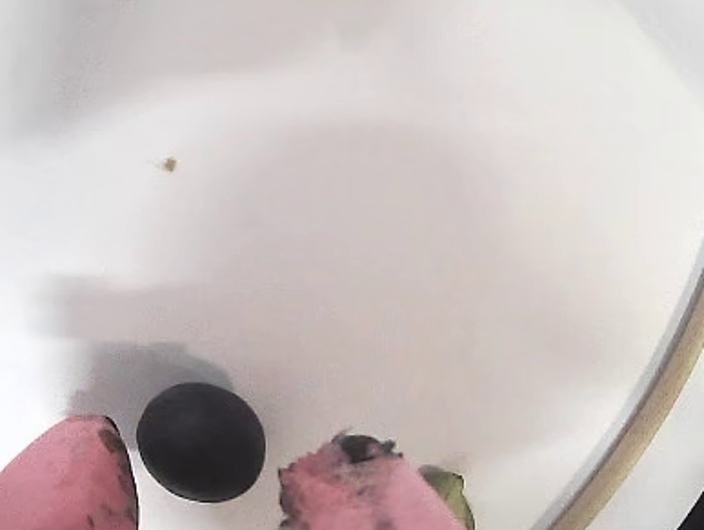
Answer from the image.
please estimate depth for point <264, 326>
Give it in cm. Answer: 12.7 cm
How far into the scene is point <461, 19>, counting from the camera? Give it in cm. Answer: 12.9 cm
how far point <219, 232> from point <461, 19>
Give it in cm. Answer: 6.0 cm
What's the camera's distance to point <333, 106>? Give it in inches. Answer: 4.9 in
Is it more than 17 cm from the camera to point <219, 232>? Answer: no
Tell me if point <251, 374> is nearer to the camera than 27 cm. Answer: yes
